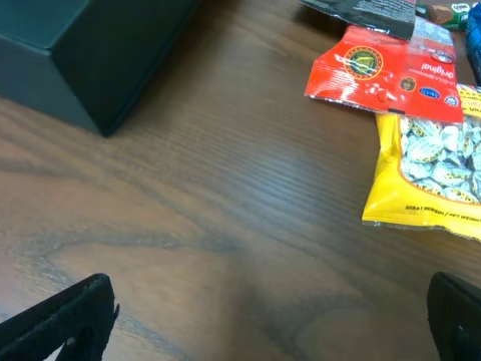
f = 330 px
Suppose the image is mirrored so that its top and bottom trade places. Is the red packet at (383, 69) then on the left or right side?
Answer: right
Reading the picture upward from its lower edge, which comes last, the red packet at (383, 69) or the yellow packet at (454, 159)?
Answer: the red packet
